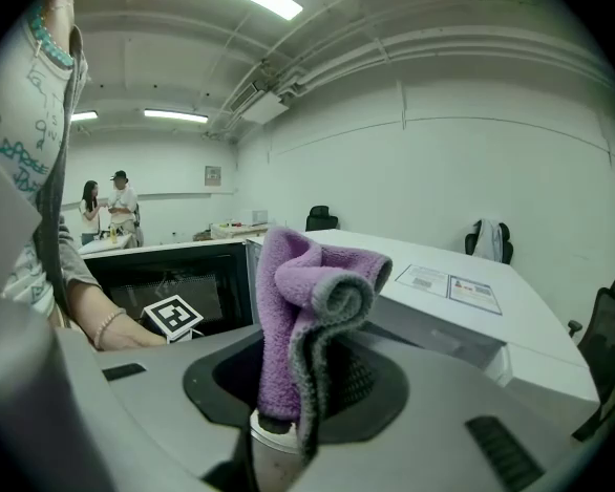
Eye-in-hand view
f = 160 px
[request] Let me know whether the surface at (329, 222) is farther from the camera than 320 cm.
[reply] No.
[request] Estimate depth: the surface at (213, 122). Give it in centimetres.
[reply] 273 cm.
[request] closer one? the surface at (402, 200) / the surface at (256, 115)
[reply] The surface at (402, 200).
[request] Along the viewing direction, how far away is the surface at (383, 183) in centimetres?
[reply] 166 cm.
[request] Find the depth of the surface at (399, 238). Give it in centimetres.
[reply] 162 cm.
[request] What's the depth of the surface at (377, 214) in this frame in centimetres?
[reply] 176 cm.
